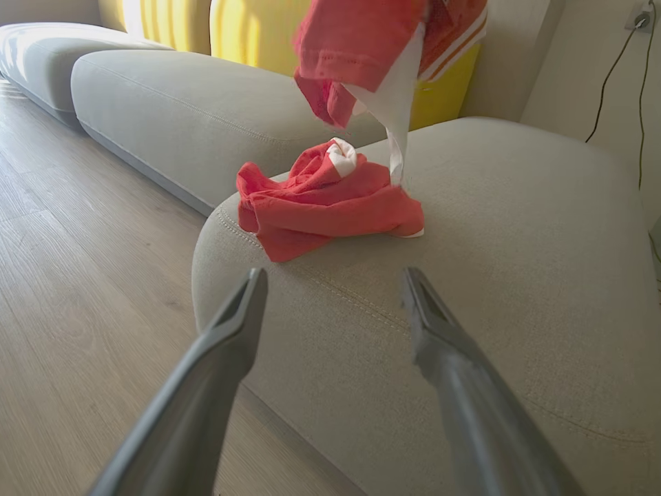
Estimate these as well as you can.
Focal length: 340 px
how much deeper in the frame is point (22, 89) than the seat at (524, 227)
A: 62.8 centimetres
B: 29.6 centimetres
C: 132.9 centimetres
C
Tell me the distance from the camera to the collared garment at (323, 204).
A: 33.6 centimetres
B: 16.2 centimetres
A
How far is point (109, 46) from where the picture was taken?
A: 257.7 centimetres
B: 136.2 centimetres
B
What's the distance to point (429, 466) from the camera position?
A: 31.1 centimetres
B: 22.2 centimetres
A
